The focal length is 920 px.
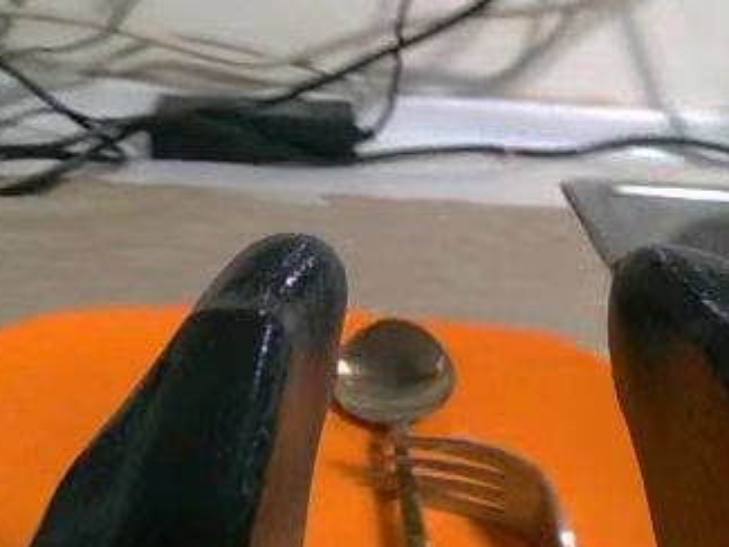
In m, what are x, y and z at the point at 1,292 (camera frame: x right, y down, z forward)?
(-0.157, 0.008, 0.403)

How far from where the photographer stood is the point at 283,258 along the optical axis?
0.306ft

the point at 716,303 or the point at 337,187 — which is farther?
the point at 337,187

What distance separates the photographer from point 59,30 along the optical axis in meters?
0.622

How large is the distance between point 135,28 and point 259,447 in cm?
60.7

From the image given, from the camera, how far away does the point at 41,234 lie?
0.467 meters

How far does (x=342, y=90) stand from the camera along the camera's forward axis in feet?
2.027

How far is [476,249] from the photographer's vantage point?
47.9cm

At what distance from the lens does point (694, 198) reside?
57.5cm

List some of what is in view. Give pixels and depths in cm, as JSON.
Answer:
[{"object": "gold fork", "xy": [523, 523], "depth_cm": 24.8}, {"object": "gold spoon", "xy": [400, 384], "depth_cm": 31.3}]

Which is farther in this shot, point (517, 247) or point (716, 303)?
point (517, 247)

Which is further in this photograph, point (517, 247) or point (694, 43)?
point (694, 43)

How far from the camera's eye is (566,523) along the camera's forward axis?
0.238m

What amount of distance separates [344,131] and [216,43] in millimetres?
113

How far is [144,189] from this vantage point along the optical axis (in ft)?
1.752

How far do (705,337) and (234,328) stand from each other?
4.0 cm

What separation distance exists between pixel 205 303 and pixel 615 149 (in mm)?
599

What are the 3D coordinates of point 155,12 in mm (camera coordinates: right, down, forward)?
(-144, -180, 620)
